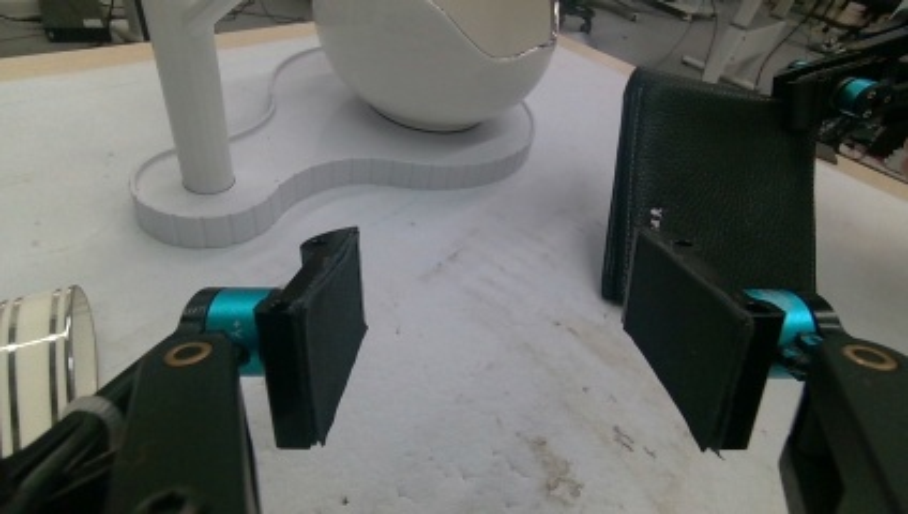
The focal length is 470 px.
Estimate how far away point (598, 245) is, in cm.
24.4
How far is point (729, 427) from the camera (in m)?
0.07
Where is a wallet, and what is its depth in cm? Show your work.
Location: (714, 165)
Opposite edges: (613, 186), (812, 186)
Span in the image = 812 − 613 = 199 px
Actual span ≈ 9.9 cm
Depth = focal length × actual span ÷ span in the image = 470 × 9.9 ÷ 199 = 23.4 cm
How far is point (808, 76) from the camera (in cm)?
21.4
